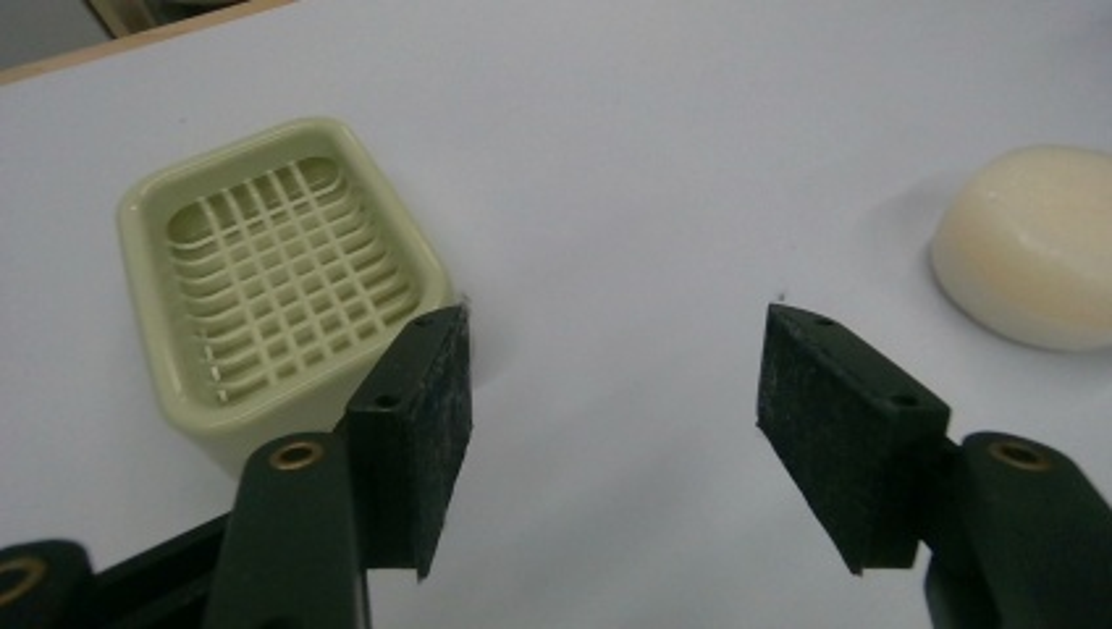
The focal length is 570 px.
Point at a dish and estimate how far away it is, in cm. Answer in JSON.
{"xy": [281, 276], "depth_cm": 19.5}
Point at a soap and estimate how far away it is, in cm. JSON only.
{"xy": [1037, 247], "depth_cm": 17.0}
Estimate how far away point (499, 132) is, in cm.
25.9
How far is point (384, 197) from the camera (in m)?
0.189
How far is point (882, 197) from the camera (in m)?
0.223
